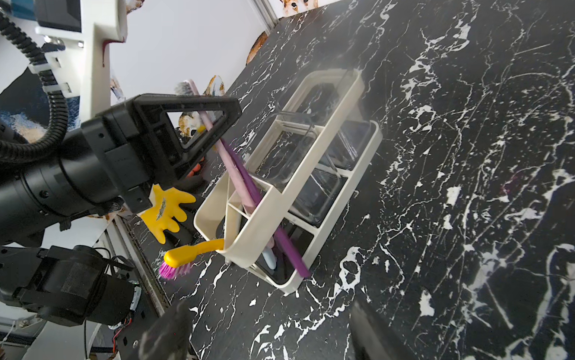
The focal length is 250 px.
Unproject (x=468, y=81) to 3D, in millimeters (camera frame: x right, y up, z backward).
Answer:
(216, 110, -311)

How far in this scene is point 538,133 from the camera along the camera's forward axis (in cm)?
24.7

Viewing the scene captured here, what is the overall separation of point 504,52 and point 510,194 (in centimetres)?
18.0

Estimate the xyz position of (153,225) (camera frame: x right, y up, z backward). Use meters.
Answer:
(-0.264, -0.082, -0.480)

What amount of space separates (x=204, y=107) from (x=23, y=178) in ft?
0.419

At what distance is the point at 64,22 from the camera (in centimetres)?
13.8

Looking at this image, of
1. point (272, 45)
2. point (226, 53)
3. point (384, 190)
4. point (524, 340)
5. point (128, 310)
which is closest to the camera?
point (524, 340)

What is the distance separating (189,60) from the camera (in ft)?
2.175

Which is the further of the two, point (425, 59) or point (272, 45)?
point (272, 45)

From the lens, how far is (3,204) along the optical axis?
0.152m

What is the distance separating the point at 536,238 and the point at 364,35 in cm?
39.7

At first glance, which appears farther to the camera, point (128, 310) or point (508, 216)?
point (128, 310)

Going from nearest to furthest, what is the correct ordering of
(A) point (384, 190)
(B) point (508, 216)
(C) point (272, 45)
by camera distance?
(B) point (508, 216) → (A) point (384, 190) → (C) point (272, 45)

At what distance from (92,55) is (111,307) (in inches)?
14.34

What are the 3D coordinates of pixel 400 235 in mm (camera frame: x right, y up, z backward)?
(112, -51, -263)

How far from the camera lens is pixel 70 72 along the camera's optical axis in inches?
6.03

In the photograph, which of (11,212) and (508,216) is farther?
(508,216)

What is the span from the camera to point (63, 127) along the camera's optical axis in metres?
0.161

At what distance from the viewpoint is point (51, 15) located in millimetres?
135

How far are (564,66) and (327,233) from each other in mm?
283

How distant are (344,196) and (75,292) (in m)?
0.372

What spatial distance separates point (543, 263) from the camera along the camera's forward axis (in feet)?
0.665

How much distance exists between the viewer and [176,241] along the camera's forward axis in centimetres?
44.2
